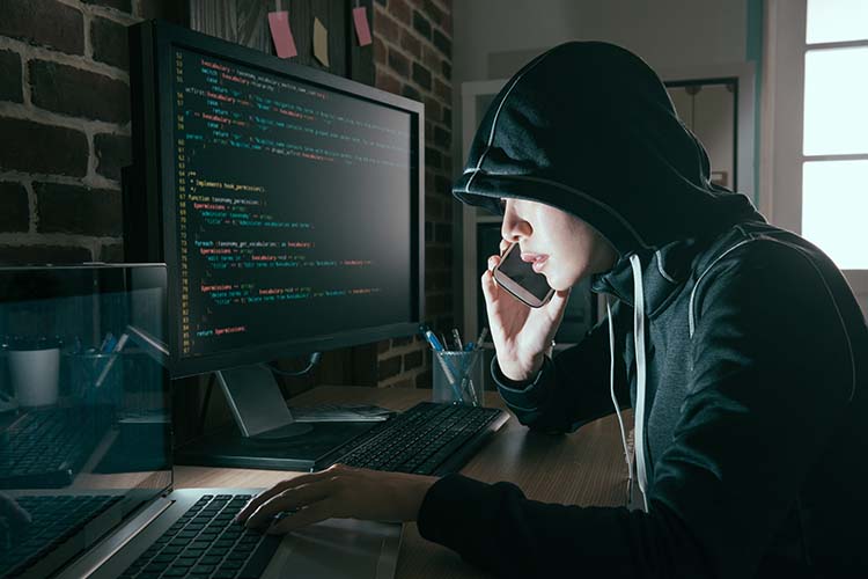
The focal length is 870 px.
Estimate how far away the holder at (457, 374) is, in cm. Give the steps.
Endpoints: (458, 351), (458, 403)
Actual size ≈ 8.5 cm
Size in pixels = 403 - 351 = 52 px
Depth = focal length × actual size / size in pixels = 870 × 8.5 / 52 = 142.2 cm
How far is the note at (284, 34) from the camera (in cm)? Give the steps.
Endpoints: (276, 11), (287, 58)
Actual size ≈ 8.3 cm
Size in pixels = √((287 - 276)² + (58 - 11)²) = 48 px
Depth = focal length × actual size / size in pixels = 870 × 8.3 / 48 = 150.4 cm
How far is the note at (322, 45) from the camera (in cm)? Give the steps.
Endpoints: (319, 19), (322, 65)
Actual size ≈ 8.8 cm
Size in pixels = √((322 - 319)² + (65 - 19)²) = 46 px
Depth = focal length × actual size / size in pixels = 870 × 8.8 / 46 = 166.4 cm
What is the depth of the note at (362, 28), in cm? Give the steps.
Endpoints: (358, 6), (365, 46)
Actual size ≈ 8.5 cm
Size in pixels = √((365 - 358)² + (46 - 6)²) = 41 px
Depth = focal length × actual size / size in pixels = 870 × 8.5 / 41 = 180.4 cm
